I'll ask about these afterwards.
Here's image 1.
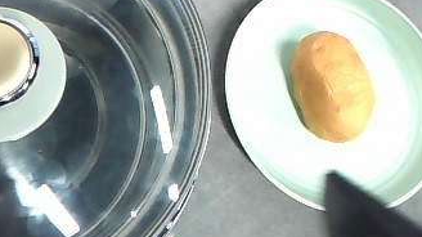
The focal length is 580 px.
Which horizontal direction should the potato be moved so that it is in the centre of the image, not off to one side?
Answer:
left
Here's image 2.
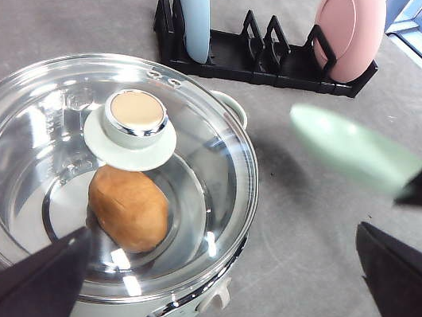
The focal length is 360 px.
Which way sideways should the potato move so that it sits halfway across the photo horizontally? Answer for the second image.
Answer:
right
